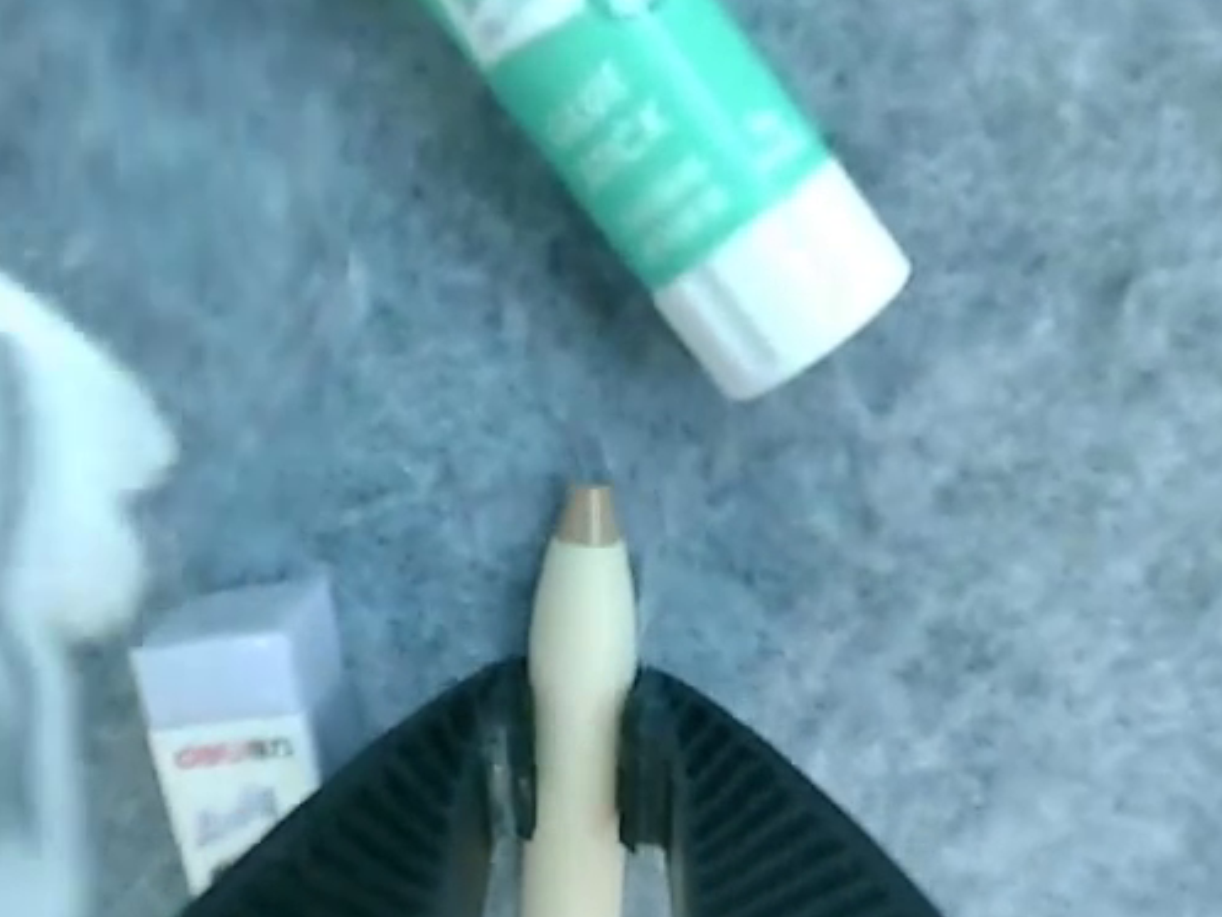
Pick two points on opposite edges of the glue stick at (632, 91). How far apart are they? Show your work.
True size ≈ 1.9 cm
Edge pixels: (546, 158), (729, 17)
Apparent size = √((729 - 546)² + (158 - 17)²) = 231 px
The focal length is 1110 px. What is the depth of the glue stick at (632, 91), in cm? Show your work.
Depth = focal length × true size / apparent size = 1110 × 1.9 / 231 = 9.1 cm
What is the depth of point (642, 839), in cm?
11.0
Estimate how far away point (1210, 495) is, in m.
0.115
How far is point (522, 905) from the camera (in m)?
0.121
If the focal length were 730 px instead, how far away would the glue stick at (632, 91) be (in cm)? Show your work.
Depth = focal length × true size / apparent size = 730 × 1.9 / 231 = 6.0 cm
